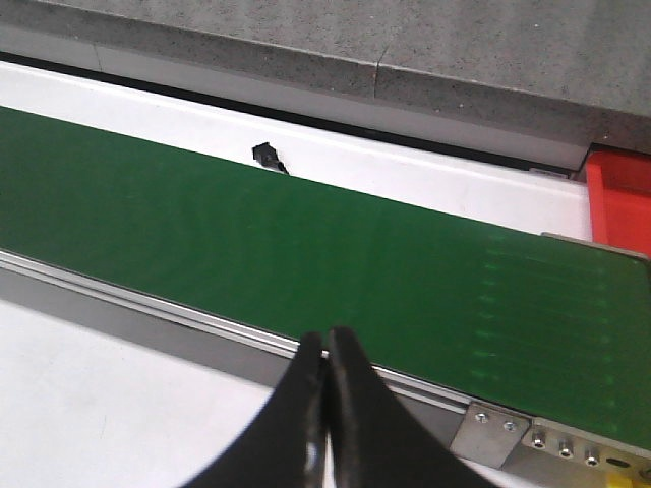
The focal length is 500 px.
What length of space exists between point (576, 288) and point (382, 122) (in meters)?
0.29

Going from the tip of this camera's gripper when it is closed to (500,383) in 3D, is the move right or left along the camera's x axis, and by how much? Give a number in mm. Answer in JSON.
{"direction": "right", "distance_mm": 100}

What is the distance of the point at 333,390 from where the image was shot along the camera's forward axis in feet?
0.29

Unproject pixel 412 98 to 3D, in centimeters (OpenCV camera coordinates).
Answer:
(9.3, -13.8, 51.8)

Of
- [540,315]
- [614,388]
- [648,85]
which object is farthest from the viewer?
[648,85]

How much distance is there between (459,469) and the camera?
63 millimetres

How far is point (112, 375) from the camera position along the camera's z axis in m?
0.36

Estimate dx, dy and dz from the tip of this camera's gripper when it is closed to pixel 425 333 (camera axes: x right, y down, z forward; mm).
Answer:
(62, 32, 197)

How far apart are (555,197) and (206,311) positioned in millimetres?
378

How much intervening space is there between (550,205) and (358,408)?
485mm

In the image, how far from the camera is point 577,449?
276 millimetres

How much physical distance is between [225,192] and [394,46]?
262 millimetres

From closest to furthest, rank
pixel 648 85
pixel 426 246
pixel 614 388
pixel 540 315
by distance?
pixel 614 388
pixel 540 315
pixel 426 246
pixel 648 85

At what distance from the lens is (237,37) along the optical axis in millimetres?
539

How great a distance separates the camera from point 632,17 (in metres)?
0.61

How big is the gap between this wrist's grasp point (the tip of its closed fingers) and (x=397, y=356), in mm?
195

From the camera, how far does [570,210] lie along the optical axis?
0.50 meters

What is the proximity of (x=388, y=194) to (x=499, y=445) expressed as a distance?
10.62 inches

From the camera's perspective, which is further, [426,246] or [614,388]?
[426,246]

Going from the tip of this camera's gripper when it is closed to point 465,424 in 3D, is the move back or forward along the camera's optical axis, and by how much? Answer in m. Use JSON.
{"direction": "forward", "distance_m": 0.184}

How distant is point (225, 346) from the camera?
1.110ft

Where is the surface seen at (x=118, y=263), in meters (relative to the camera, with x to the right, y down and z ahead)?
(-0.139, 0.022, 0.345)

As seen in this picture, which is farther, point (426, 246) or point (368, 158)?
point (368, 158)

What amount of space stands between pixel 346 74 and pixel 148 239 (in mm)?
278

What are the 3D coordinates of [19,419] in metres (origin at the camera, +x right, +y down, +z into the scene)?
(-0.204, 0.126, 0.340)

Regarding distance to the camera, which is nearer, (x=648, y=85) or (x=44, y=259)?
(x=44, y=259)

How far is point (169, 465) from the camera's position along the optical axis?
12.68 inches
